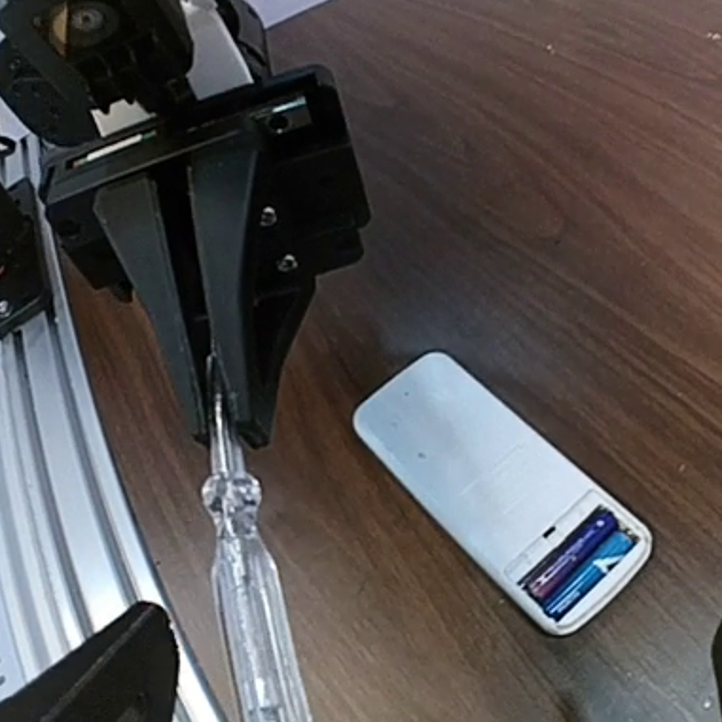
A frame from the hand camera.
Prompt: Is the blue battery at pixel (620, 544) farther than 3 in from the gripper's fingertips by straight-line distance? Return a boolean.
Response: True

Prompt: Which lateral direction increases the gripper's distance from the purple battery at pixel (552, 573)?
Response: Left

